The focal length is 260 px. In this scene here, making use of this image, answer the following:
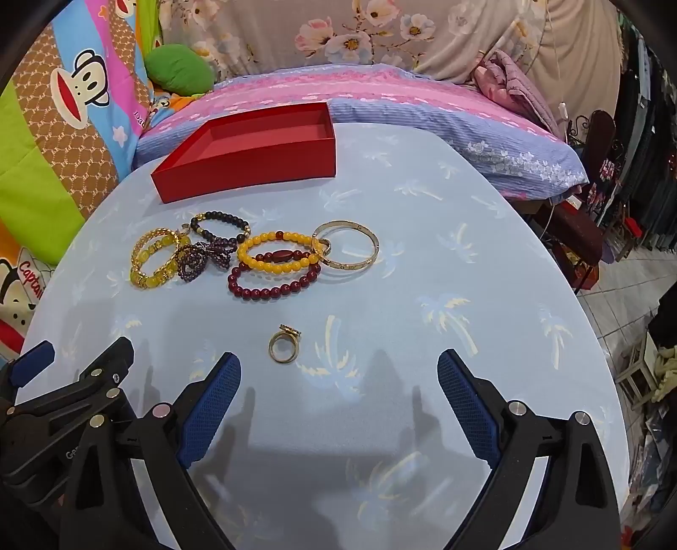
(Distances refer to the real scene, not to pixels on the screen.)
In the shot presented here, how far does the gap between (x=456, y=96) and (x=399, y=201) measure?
0.80 m

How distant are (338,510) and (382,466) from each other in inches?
1.38

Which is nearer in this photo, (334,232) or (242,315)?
(242,315)

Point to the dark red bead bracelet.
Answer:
[271,288]

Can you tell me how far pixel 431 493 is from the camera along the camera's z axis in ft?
0.34

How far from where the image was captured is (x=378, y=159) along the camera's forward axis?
331 mm

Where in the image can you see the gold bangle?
(347, 248)

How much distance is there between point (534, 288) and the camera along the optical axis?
0.620ft

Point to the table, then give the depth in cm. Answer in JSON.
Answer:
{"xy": [486, 212], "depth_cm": 25.8}

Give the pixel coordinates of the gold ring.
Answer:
[284, 345]

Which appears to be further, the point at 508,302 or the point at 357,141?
the point at 357,141

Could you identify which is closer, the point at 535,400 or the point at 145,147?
the point at 535,400

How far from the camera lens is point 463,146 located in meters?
0.49

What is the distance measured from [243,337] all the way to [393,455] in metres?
0.12

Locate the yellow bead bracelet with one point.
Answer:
(275, 254)

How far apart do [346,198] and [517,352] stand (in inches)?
8.59

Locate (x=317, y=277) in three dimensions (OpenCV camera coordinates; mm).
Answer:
(-17, -5, 201)

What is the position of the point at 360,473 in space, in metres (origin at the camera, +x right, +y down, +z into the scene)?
(0.011, 0.101, 0.114)

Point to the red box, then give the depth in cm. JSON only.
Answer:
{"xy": [254, 169], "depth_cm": 27.6}

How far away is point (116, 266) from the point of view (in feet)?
0.71

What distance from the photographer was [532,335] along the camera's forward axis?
16.1cm

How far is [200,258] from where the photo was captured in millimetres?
209

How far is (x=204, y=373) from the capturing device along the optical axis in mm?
151
